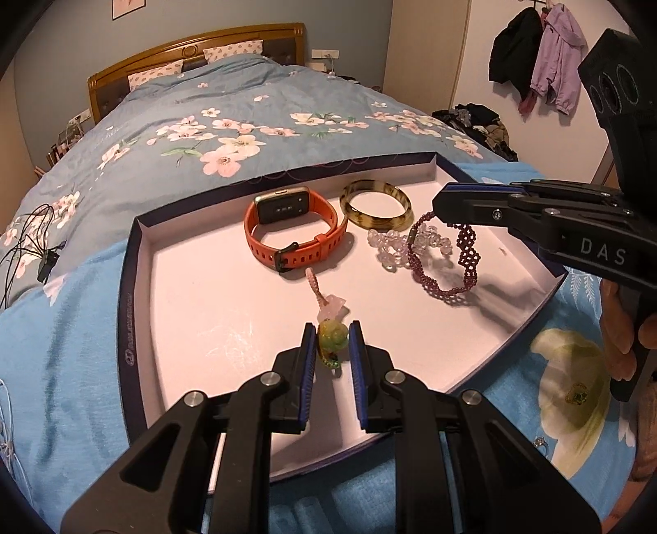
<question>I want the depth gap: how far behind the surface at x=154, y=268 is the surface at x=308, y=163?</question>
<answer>0.234 m</answer>
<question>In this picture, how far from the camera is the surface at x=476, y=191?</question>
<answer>0.112 m</answer>
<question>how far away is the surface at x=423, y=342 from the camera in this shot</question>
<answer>0.136 m</answer>
